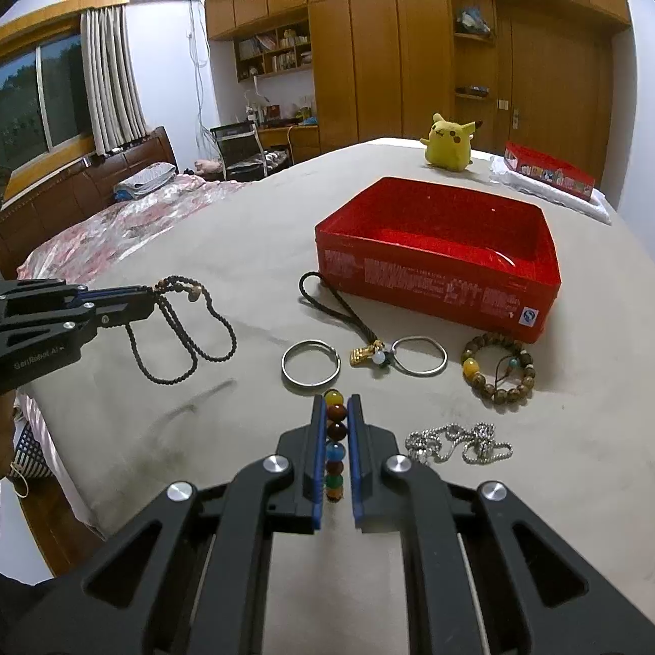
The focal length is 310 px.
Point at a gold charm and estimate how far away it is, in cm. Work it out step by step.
Position in the image: (358, 355)
Edges: (349, 360), (384, 345)
Apparent size = √((384 − 349)² + (360 − 345)²) = 38 px
Physical size ≈ 3.1 cm
Distance from the camera = focal length × physical size / apparent size = 310 × 3.1 / 38 = 25.3 cm
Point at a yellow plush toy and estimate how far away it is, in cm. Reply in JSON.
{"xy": [448, 151], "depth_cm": 67.5}
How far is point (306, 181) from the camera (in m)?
0.657
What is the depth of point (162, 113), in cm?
195.7
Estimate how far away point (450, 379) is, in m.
0.236
